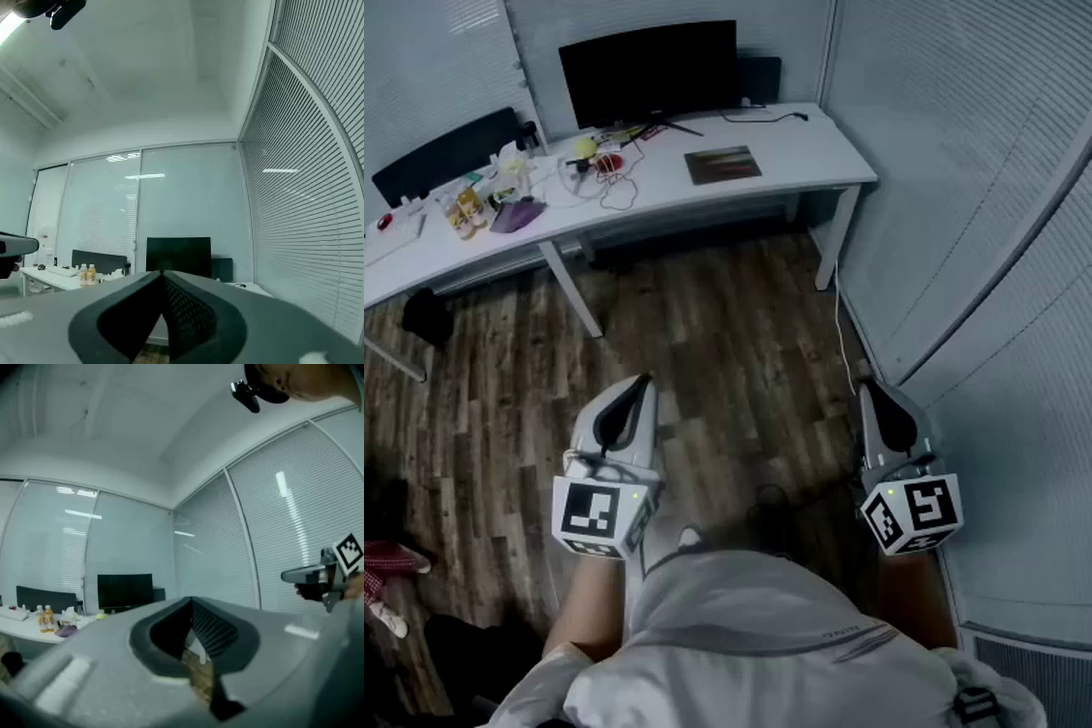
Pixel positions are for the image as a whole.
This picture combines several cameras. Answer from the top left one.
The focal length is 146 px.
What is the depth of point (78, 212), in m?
1.75
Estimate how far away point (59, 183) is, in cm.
197.9
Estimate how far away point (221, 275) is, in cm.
123.6
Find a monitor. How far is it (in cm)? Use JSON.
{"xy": [178, 256], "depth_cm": 124.8}
